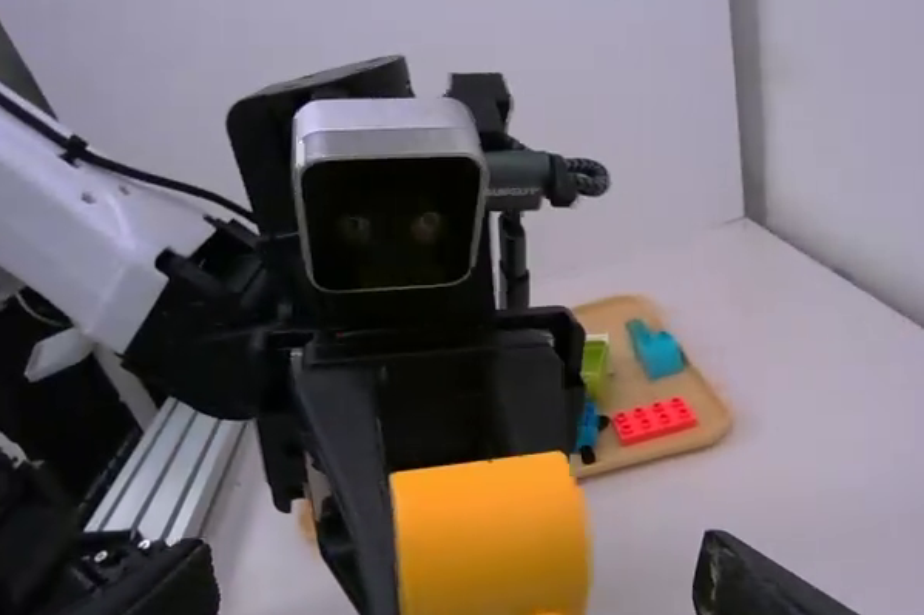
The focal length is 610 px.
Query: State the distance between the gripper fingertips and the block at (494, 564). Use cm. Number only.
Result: 0.7
